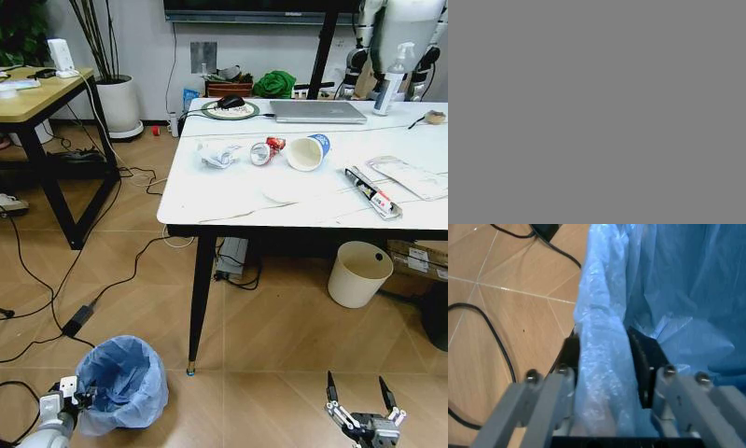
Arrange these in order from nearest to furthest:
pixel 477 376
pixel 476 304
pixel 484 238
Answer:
pixel 477 376, pixel 476 304, pixel 484 238

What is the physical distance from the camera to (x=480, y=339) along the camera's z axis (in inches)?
13.67

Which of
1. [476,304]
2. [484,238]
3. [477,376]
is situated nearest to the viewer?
[477,376]

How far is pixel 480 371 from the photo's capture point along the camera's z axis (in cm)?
32.8

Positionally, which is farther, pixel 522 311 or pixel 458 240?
pixel 458 240

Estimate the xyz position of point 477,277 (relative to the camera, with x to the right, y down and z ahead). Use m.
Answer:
(-0.315, -0.120, 0.393)

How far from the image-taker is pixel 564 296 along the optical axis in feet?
1.213

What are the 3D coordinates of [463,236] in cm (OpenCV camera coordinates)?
(-38.5, -22.0, 43.2)

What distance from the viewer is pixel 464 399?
12.36 inches

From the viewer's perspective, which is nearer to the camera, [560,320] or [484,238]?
[560,320]

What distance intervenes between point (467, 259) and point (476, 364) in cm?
23.7

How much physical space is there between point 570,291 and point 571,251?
0.306 ft

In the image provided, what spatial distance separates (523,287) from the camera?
0.381 m

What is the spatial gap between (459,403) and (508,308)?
179 millimetres

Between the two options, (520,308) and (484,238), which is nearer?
(520,308)

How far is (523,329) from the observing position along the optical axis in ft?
1.150

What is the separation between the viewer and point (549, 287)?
0.377 m

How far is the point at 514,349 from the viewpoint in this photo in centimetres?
33.8

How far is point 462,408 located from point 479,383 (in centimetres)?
4.5

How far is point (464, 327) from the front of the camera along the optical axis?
1.170 feet

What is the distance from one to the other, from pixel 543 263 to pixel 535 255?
3.3 centimetres

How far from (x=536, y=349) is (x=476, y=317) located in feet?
0.553

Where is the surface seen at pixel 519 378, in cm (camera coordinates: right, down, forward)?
(-16.5, 6.5, 32.2)
